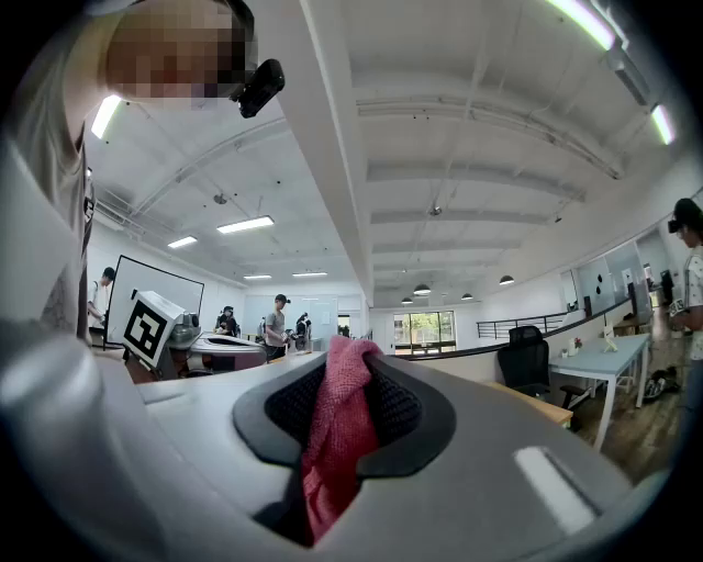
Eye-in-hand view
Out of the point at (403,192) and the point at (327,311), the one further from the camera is the point at (327,311).
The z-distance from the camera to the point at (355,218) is 1.43 m.
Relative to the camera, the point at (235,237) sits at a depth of 4.47 m.
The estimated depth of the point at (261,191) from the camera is 2.85 m.
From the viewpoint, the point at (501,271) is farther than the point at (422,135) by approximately 3.47 m.
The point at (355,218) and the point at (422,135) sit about 1.85 m from each other.
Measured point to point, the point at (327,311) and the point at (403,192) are 4.57 m apart.
